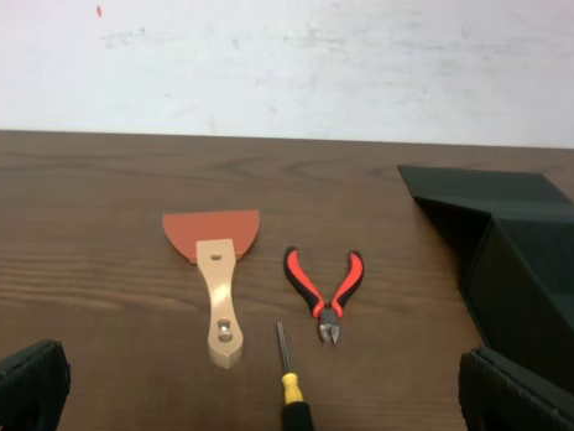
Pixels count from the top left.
Figure out the three-component gripper-frame offset to the screwdriver. I need it in cm. Return JSON. Count right and up and forward as positive.
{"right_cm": 1.9, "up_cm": -13.9, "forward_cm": 9.2}
Tell me if the wooden handle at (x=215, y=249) is further right than the fingers. Return JSON.
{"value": false}
Along the direction of approach, how far does the wooden handle lie ahead of the tips? I need it in cm. Return JSON.
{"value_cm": 24.8}
